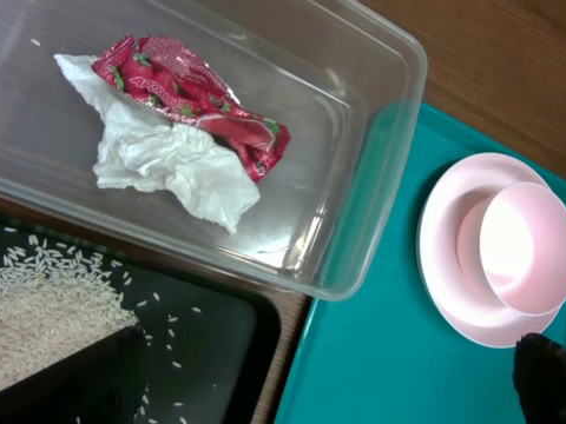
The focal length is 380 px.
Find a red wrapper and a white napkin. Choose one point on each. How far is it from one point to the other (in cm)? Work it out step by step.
Red wrapper: pixel (147, 66), depth ≈ 25.2 cm
White napkin: pixel (158, 154), depth ≈ 25.6 cm
Difference in the image plane ≈ 5.9 cm
Depth difference = 25.6 − 25.2 = 0.4 cm
Straight-line distance = √(difference in the image plane² + depth difference²) = √(5.9² + 0.4²) = 5.9 cm
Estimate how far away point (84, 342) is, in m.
0.26
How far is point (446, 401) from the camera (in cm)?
35.3
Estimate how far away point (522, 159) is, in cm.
40.8
